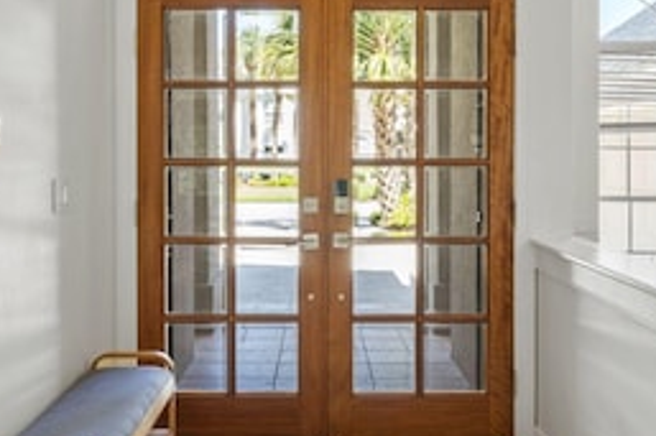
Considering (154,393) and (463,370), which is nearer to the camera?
(154,393)

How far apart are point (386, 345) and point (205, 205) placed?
40.7 inches

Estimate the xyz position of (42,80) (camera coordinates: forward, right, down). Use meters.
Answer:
(2.70, -1.01, -0.49)

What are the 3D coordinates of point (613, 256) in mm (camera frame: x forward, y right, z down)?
(2845, 1043, 133)

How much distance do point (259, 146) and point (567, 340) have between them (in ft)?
5.03

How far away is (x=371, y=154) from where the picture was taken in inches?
136

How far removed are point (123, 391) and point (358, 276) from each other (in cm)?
116

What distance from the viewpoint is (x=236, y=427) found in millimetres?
3531

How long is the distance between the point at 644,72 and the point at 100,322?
144 inches

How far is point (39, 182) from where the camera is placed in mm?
2721

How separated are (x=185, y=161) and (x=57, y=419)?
1312 mm

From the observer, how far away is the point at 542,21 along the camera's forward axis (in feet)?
11.0

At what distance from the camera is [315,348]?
138 inches

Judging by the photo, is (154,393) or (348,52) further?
(348,52)

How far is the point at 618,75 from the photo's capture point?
4.94 meters

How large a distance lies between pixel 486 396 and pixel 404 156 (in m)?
1.13

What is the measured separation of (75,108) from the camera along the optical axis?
3.08 m

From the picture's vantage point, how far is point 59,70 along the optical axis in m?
2.88

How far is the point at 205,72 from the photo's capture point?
11.3 feet

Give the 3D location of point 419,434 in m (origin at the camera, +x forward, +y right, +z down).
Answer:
(3.51, 0.41, 0.95)

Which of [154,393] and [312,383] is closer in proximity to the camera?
[154,393]
